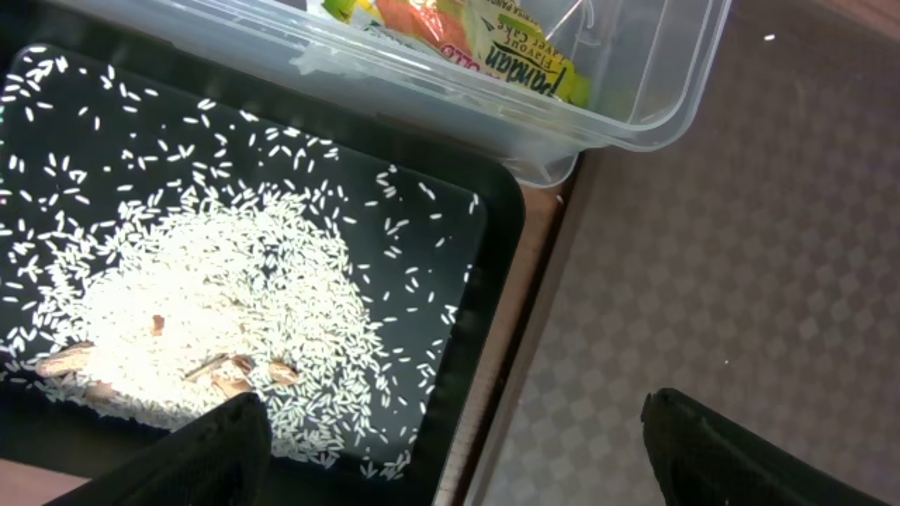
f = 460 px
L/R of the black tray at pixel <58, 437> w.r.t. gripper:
Left
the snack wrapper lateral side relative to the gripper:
Right
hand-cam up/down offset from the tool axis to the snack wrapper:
Up: 7.0 centimeters
